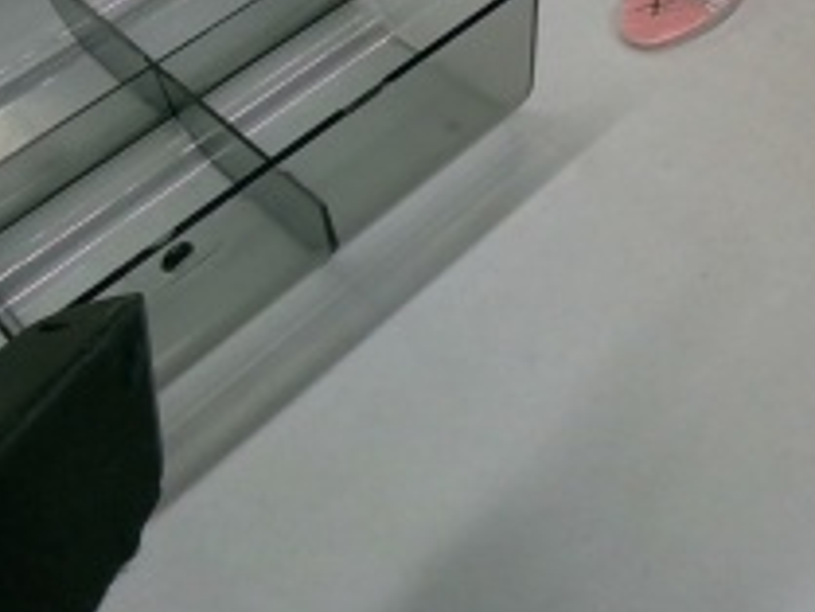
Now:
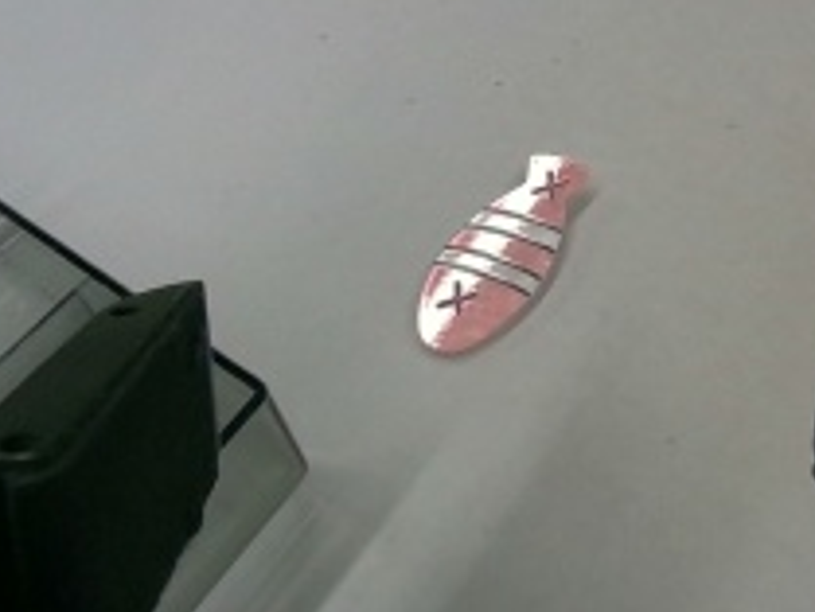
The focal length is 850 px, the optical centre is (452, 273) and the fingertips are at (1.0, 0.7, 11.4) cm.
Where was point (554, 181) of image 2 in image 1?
out of view
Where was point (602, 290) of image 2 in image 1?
[778, 21]
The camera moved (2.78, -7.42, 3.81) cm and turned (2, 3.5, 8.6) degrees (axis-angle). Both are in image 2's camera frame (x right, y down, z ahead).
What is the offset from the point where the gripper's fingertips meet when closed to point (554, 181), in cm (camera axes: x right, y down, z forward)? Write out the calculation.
Same point in image 1: out of view, so can't triangulate
Estimated depth ≈ 21.0 cm
Right of the camera = (x - centre x) · depth / focal length = (554 - 452) · 21.0 / 850 = 2.5 cm
Down from the camera = (y - centre y) · depth / focal length = (181 - 273) · 21.0 / 850 = -2.3 cm
From the fingertips = (right, down, depth) - fingertips = (2.5, -2.3, 21.0) - (1.0, 0.7, 11.4) = (1.5, -3.0, 9.6) cm
Between the fingers? no
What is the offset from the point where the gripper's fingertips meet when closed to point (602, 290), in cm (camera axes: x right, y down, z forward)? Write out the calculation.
Same point in image 1: (778, 21)
Lens distortion: small
With the camera's turn undone = (778, 21) rotated by (-2, -3.5, -8.6) degrees = (679, 17)
Parallax in y = 17 - 290 = -273 px
Pixels from centre = 17 - 273 = -256 px
Depth = (focal length · move down - pixels from centre · move ahead) / parallax = (850 · (-7.42) - (-256) · 3.81) / (-273) = (-6307 - (-975.36)) / (-273) = -5331.64 / (-273) = 19.5 cm
Right of the camera = (x - centre x) · depth / focal length = (602 - 452) · 19.5 / 850 = 3.4 cm
Down from the camera = (y - centre y) · depth / focal length = (290 - 273) · 19.5 / 850 = 0.4 cm
From the fingertips = (right, down, depth) - fingertips = (3.4, 0.4, 19.5) - (1.0, 0.7, 11.4) = (2.4, -0.3, 8.1) cm
Between the fingers? no
